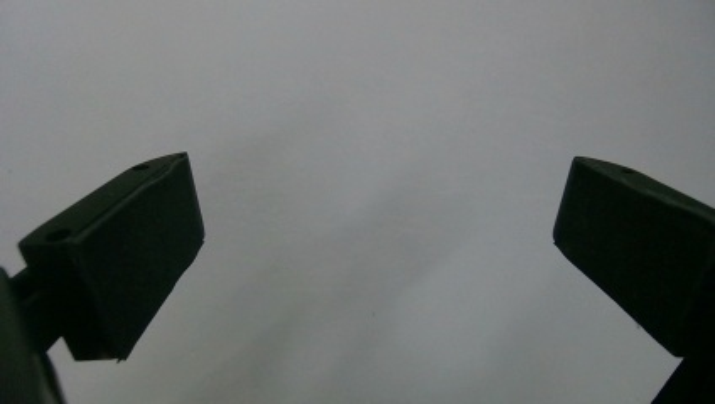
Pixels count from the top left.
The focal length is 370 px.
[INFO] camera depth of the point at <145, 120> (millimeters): 201
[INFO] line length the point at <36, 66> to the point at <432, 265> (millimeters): 248
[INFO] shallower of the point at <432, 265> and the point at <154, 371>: point at <154, 371>
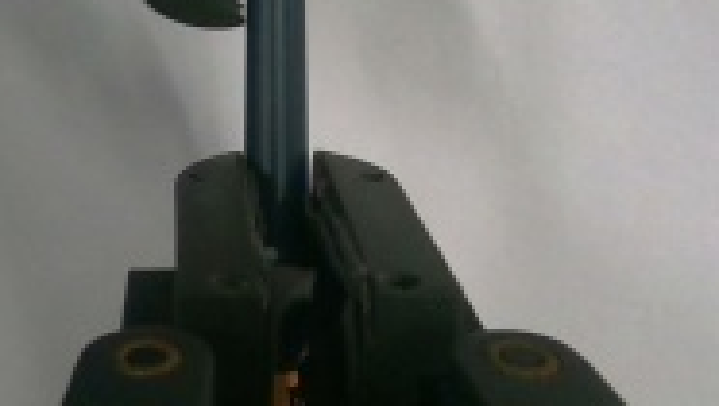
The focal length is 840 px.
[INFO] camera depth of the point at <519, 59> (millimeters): 172
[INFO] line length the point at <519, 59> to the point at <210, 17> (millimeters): 82
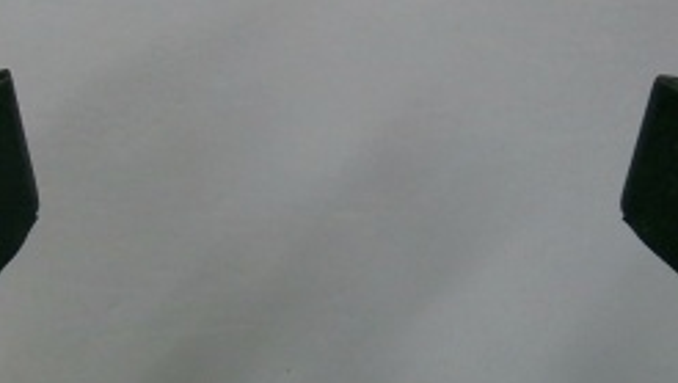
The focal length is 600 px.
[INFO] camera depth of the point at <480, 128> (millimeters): 188
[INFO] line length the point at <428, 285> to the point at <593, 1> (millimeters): 120
